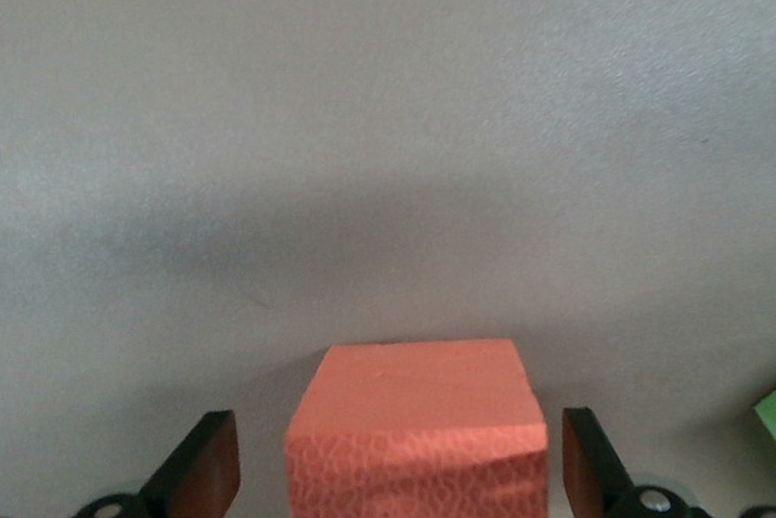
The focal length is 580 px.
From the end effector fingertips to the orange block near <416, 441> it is 0.039 m.
